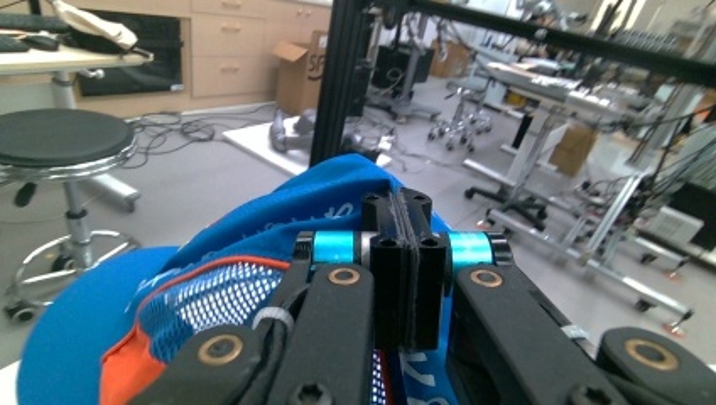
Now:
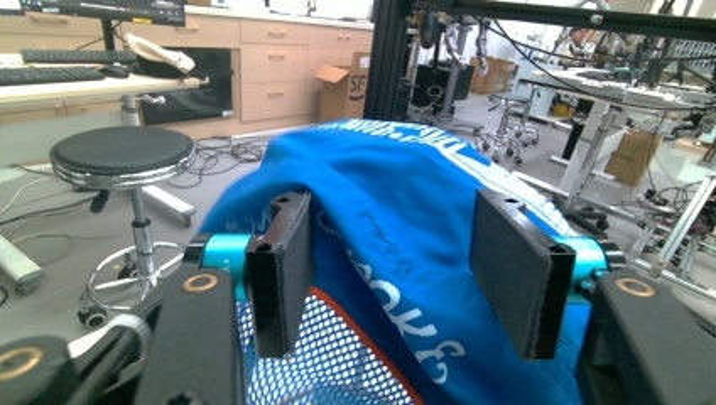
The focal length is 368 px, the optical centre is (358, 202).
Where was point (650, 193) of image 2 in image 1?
[586, 184]
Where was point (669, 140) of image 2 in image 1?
[607, 133]
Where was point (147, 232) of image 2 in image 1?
[84, 221]
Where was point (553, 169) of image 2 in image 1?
[502, 158]
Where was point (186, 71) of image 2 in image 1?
[127, 47]
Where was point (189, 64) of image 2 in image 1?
[131, 39]
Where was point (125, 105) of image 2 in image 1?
[57, 78]
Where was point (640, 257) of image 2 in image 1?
[572, 247]
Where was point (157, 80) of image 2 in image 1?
[93, 55]
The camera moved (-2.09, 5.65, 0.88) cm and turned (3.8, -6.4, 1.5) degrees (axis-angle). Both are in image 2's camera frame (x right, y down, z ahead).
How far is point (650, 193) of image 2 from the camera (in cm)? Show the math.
Match in image 1: (586, 184)
Lens distortion: small
Corrected for the turn = (586, 184) rotated by (-3.8, 6.4, -1.5) degrees = (647, 201)
Parallax in y = 201 - 193 = 8 px, too small to triangulate
Estimated depth: about 251.6 cm
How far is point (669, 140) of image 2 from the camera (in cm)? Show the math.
Match in image 1: (607, 133)
Lens distortion: small
Corrected for the turn = (607, 133) rotated by (-3.8, 6.4, -1.5) degrees = (667, 146)
Parallax in y = 146 - 140 = 6 px, too small to triangulate
Estimated depth: about 307.4 cm
